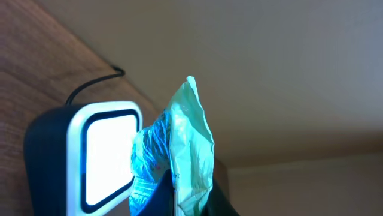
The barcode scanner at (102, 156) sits 177 mm from the camera.
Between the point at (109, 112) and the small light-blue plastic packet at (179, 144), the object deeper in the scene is the point at (109, 112).
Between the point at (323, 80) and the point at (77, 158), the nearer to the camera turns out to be the point at (77, 158).
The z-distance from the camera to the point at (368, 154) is 628 mm.
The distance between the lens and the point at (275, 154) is 638 mm.
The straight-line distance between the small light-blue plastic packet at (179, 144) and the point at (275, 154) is 644 mm.
